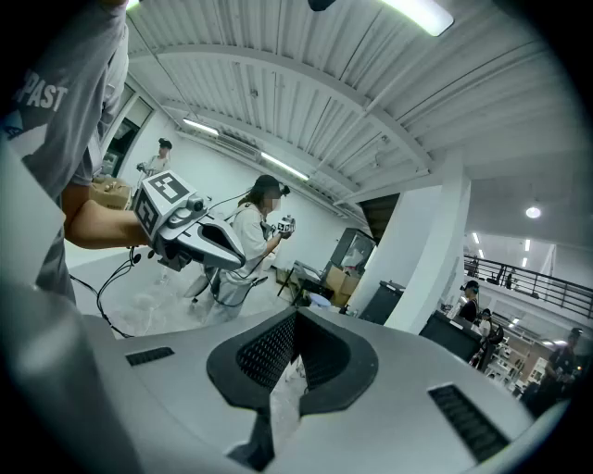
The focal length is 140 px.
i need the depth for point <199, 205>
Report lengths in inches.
About 7.9 in from the camera.
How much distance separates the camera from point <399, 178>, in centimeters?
Somewhere near 162.8 cm.
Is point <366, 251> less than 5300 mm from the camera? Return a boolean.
true
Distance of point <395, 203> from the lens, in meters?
Looks like 2.264 m.
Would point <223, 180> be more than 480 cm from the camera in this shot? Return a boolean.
false
